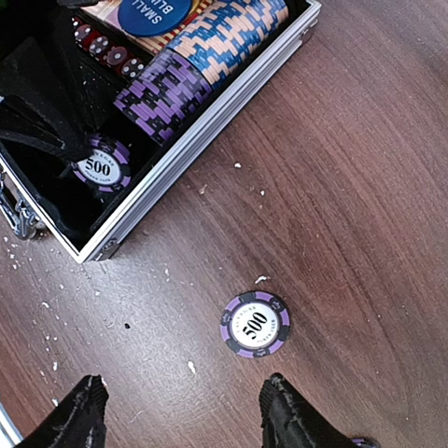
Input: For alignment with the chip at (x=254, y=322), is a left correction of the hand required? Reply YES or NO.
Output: NO
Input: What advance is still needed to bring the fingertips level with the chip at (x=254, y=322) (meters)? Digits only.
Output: 0.070
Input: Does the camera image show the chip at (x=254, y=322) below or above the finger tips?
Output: above
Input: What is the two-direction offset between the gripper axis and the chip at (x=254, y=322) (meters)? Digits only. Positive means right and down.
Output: 0.042, 0.033
